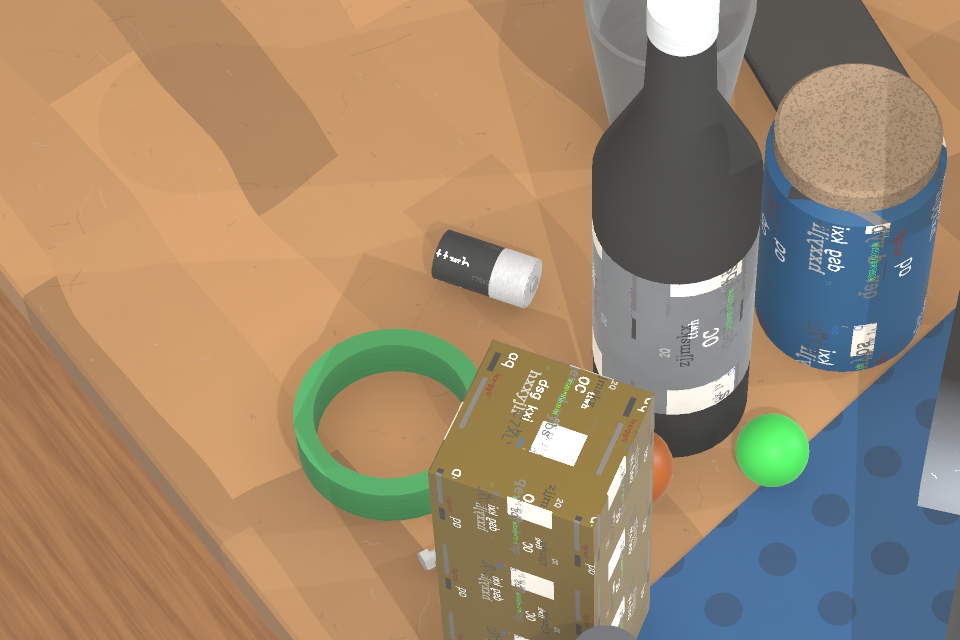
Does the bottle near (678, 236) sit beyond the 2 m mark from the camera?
nope

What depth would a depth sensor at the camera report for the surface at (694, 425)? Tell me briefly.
The surface at (694, 425) appears at a camera distance of 1.47 m.

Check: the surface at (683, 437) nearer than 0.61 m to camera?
nope

